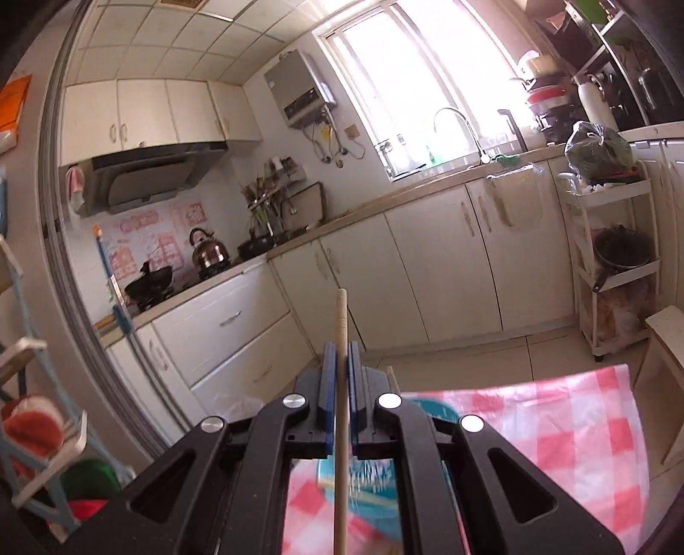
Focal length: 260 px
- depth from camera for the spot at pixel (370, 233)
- 116.4 cm
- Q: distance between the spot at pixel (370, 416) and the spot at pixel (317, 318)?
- 145.8 cm
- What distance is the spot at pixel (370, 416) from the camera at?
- 7.8 cm
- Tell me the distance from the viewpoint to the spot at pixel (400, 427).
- 6.8 cm
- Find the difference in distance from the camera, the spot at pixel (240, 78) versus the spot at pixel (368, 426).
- 149.0 cm
